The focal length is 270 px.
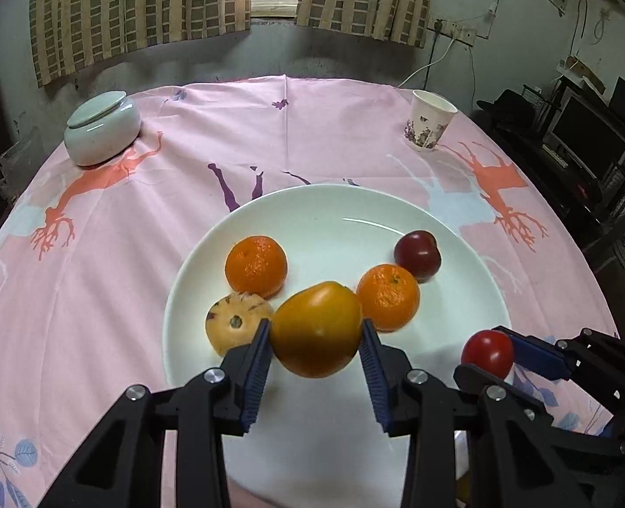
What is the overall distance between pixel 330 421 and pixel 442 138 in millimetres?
449

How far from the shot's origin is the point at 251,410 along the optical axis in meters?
0.074

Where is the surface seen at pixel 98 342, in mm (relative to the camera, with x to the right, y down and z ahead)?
(-174, 72, 160)

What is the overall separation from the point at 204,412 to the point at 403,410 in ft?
0.184

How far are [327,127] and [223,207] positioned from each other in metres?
0.215

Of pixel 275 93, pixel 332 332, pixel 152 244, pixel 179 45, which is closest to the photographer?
pixel 332 332

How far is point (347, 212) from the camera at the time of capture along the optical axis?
0.243m

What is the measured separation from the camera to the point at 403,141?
37.6 centimetres

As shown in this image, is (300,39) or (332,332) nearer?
(332,332)

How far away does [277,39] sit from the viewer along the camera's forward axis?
74.4cm

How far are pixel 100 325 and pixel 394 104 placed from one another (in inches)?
22.49

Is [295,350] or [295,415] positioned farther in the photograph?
[295,415]

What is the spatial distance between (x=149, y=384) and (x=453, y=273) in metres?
0.263

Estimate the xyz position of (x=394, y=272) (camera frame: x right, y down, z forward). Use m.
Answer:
(0.056, 0.012, 0.178)

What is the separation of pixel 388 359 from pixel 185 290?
13.9 cm

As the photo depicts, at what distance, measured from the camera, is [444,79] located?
89.8cm

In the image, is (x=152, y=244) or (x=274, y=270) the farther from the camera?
(x=152, y=244)

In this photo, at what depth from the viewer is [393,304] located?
0.558 ft

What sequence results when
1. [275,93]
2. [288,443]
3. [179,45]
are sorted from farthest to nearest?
[179,45]
[275,93]
[288,443]

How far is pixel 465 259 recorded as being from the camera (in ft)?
0.705

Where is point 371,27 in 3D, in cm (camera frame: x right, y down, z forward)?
(18.5, -71.7, 61.7)

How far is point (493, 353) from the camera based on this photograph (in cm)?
11.0

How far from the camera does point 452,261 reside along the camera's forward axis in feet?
0.725
